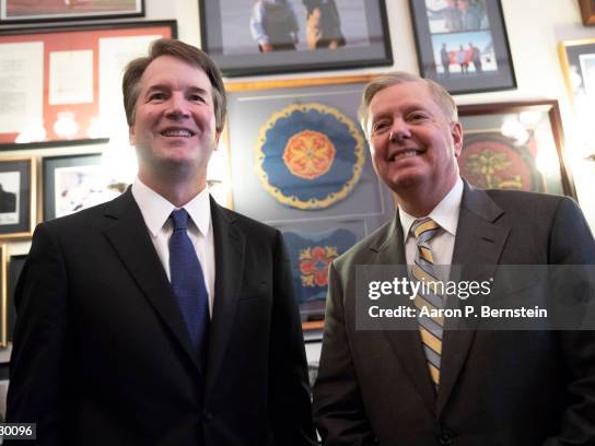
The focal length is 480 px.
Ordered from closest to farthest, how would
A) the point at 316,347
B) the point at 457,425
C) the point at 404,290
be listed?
the point at 457,425 < the point at 404,290 < the point at 316,347

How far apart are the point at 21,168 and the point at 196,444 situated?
6.08 ft

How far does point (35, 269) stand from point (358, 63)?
77.6 inches

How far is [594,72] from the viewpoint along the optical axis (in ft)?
8.47

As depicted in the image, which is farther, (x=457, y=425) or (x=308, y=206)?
(x=308, y=206)

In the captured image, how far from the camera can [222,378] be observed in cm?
111

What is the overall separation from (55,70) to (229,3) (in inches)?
38.6

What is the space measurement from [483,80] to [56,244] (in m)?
2.28

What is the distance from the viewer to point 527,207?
122cm

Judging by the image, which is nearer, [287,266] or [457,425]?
[457,425]

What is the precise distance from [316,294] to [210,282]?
108cm

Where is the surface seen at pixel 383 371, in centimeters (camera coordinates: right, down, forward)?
(21, 37, 119)

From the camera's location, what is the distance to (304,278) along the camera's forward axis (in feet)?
7.41

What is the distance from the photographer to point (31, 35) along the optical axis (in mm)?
2529

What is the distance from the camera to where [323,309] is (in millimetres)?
2231

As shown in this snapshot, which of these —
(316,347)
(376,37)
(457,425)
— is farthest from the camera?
(376,37)

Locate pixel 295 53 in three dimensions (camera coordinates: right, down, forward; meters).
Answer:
(-0.01, -0.91, 2.55)

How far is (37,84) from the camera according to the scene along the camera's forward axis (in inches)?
96.9

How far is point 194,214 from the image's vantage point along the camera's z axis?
1.29m

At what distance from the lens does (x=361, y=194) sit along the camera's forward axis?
237cm

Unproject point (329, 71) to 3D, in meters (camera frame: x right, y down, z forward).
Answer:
(0.17, -0.81, 2.55)

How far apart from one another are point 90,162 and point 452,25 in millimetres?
2056
